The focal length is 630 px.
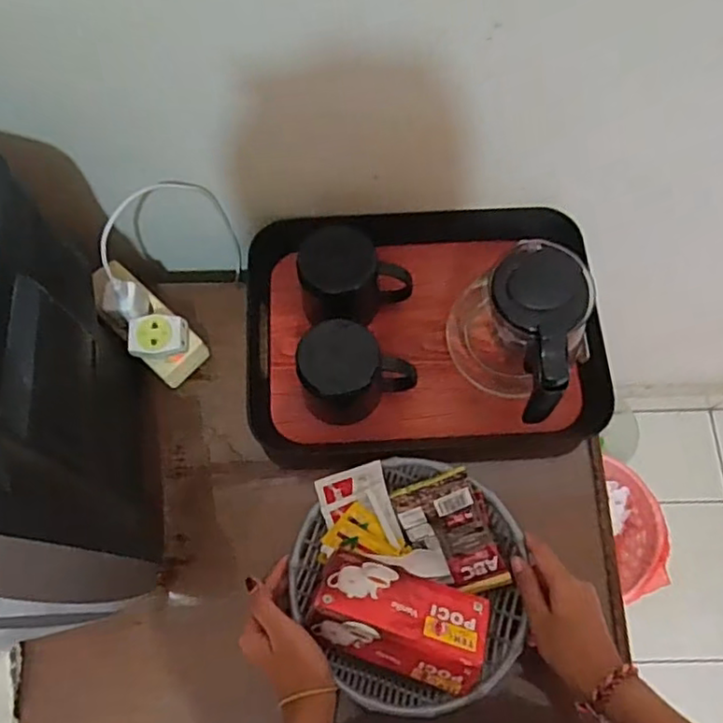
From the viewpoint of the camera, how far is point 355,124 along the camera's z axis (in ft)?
1.955

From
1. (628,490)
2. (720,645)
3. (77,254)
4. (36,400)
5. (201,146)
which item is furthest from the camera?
(720,645)

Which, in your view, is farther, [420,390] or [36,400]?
[420,390]

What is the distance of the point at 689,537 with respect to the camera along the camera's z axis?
130.6cm

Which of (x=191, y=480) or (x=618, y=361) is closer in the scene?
(x=191, y=480)

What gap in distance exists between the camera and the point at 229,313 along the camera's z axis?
27.57 inches

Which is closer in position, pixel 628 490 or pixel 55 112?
pixel 55 112

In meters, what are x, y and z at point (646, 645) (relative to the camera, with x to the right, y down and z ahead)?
(0.584, 0.582, 1.285)

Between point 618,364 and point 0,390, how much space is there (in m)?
1.184

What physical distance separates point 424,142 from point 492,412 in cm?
27.7

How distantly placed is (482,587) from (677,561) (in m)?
0.961

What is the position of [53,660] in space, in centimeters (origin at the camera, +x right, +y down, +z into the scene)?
(-28.5, 27.7, 57.4)

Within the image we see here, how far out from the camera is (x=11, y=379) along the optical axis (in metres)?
0.381

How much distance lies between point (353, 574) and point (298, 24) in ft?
1.561

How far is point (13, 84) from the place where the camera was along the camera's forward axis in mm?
549

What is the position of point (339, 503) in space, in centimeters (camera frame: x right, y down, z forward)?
(-2.0, 13.0, 57.5)

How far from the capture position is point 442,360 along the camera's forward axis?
656 millimetres

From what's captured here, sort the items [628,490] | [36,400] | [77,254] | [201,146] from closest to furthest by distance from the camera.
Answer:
1. [36,400]
2. [77,254]
3. [201,146]
4. [628,490]

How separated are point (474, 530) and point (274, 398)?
0.240m

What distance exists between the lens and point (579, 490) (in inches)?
24.48

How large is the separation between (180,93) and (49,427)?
35.1cm

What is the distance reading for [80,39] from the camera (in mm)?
554

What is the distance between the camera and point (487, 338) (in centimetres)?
63.1
